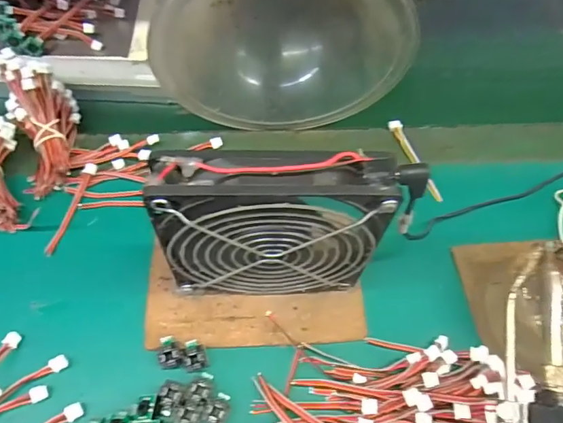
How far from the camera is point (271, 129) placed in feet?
1.224

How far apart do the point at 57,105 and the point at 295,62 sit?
0.192 meters

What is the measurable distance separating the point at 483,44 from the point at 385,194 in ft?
1.225

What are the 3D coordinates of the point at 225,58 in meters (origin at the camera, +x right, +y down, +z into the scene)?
(-0.042, -0.115, 0.322)

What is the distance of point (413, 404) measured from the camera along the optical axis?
241mm

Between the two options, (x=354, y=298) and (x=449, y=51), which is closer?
(x=354, y=298)

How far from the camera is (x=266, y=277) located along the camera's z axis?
0.265 m

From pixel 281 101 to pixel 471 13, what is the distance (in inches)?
10.53

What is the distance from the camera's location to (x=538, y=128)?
400 millimetres

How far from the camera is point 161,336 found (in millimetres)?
271

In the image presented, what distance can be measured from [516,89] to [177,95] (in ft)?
1.211

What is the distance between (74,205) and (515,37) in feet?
1.531

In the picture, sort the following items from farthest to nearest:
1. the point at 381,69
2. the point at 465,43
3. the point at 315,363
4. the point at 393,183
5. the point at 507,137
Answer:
the point at 465,43
the point at 507,137
the point at 381,69
the point at 315,363
the point at 393,183

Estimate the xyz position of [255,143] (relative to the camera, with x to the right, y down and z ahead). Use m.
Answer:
(-0.022, -0.059, 0.370)

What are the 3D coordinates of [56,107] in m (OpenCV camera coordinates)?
(-0.179, -0.083, 0.339)

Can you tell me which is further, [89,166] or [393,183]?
[89,166]

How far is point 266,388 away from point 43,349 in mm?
144

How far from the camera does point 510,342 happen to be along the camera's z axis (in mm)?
182

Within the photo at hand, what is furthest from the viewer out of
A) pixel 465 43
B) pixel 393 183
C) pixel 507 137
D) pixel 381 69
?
pixel 465 43

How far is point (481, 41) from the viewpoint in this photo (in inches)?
18.71

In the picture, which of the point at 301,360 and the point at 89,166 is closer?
the point at 301,360

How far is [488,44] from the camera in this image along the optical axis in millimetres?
474

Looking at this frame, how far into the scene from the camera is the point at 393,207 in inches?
7.80
